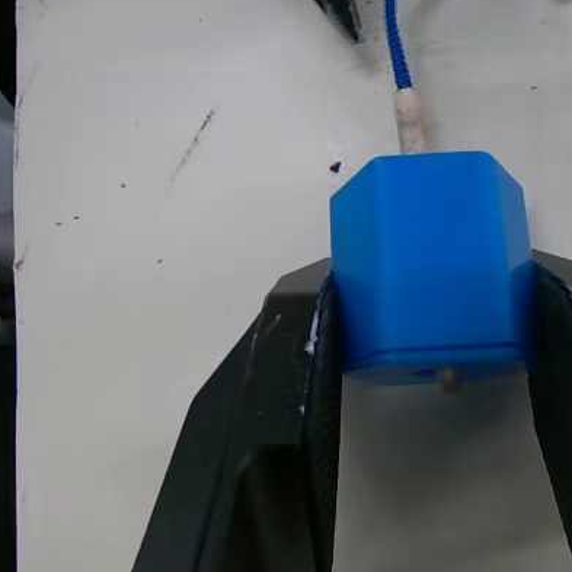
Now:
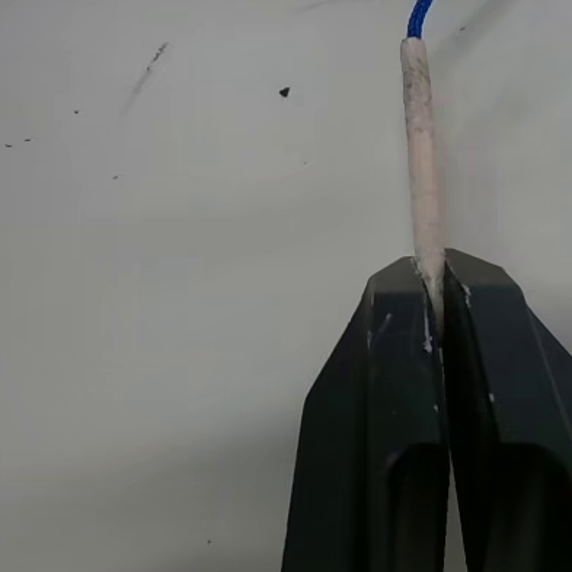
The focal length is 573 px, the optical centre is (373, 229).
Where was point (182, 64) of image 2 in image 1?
[227, 135]
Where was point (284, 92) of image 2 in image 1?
[335, 167]
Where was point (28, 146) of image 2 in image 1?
[77, 223]
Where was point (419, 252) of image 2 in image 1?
hidden
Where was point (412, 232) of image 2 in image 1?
hidden
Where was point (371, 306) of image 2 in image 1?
on the gripper
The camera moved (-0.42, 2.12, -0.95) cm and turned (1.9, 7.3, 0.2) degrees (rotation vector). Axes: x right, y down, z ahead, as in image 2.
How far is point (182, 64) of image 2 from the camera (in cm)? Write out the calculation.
In image 1: (227, 135)
Lens distortion: small
With the camera's turn undone = (227, 135) rotated by (-1.9, -7.3, -0.2) degrees = (147, 152)
Disparity in y = 152 - 64 = 88 px
Pixels from centre = 152 - 229 = -77 px
Depth = (focal length * move down - pixels from centre * move ahead) / disparity = (573 * 2.12 - (-77) * (-0.95)) / 88 = (1214.76 - 73.15) / 88 = 1141.61 / 88 = 13.0 cm
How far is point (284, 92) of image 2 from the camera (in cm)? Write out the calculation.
In image 1: (335, 167)
Lens distortion: small
With the camera's turn undone = (335, 167) rotated by (-1.9, -7.3, -0.2) degrees = (261, 186)
Disparity in y = 186 - 92 = 94 px
Pixels from centre = 186 - 229 = -43 px
Depth = (focal length * move down - pixels from centre * move ahead) / disparity = (573 * 2.12 - (-43) * (-0.95)) / 94 = (1214.76 - 40.85) / 94 = 1173.91 / 94 = 12.5 cm
